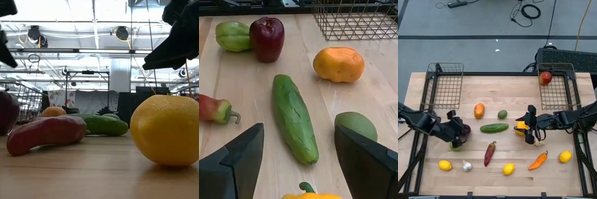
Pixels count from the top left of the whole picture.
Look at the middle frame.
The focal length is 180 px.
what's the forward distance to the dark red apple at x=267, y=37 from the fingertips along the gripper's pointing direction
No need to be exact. 25 centimetres from the fingertips.
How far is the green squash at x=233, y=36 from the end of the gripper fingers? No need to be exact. That's about 32 centimetres.
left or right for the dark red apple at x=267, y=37 Left.
